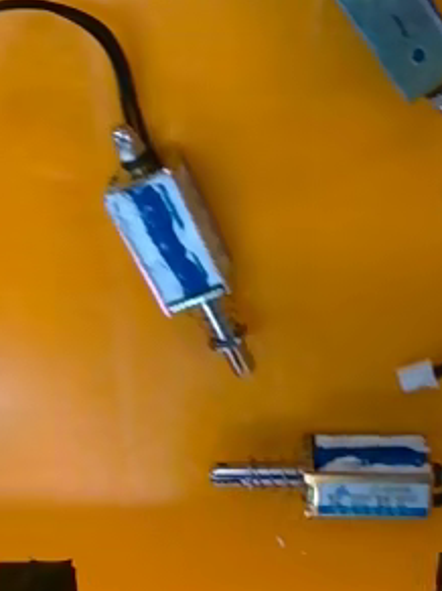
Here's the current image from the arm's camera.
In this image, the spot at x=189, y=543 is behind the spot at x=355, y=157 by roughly 0.049 meters.
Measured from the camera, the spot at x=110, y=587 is 0.224 meters away.
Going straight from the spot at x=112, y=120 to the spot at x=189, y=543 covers 0.114 meters.
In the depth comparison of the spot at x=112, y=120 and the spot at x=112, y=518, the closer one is the spot at x=112, y=120.
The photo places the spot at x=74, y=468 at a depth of 0.206 meters.
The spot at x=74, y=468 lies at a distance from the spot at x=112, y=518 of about 0.018 meters.
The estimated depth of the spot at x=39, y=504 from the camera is 0.212 meters.
